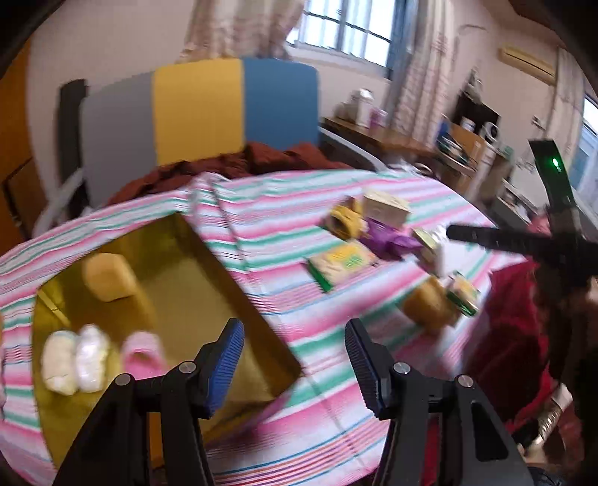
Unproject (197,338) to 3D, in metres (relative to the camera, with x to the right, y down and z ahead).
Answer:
(-0.102, 0.082, 0.218)

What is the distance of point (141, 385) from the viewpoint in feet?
0.21

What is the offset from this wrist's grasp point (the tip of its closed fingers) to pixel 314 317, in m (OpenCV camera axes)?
(0.023, 0.029, 0.121)

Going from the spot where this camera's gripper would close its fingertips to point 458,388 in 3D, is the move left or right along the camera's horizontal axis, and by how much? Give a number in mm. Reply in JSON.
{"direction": "right", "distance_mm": 58}

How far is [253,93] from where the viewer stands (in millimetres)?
746

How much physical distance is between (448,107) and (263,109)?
1816 mm

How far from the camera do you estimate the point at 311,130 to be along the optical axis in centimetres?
92.6

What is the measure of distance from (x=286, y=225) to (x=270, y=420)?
0.926 ft

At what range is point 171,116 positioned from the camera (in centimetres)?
66.5

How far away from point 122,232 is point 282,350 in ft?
1.15

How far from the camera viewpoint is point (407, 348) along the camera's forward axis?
230 millimetres

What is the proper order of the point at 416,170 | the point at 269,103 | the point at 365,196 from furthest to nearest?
the point at 416,170
the point at 269,103
the point at 365,196

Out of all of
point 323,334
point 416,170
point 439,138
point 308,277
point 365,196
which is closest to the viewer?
point 323,334

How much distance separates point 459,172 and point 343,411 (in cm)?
205.5

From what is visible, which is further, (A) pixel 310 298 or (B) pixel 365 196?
(B) pixel 365 196

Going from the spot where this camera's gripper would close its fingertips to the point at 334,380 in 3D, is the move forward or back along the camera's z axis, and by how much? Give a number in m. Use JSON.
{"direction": "forward", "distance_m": 0.069}

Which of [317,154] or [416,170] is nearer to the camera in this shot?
[317,154]

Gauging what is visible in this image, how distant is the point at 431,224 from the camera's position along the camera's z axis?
44.3cm

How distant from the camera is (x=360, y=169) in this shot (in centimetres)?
78.5

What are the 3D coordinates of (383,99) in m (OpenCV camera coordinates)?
(0.618, -1.112, 1.211)

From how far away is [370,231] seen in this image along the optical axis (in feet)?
1.15

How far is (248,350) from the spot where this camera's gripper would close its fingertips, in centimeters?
11.1

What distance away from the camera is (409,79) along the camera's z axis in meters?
1.00

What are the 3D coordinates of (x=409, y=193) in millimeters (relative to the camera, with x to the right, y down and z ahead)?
(309, -180, 540)

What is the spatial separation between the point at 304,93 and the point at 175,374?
3.568 feet

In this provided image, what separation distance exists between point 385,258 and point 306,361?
21.0 centimetres
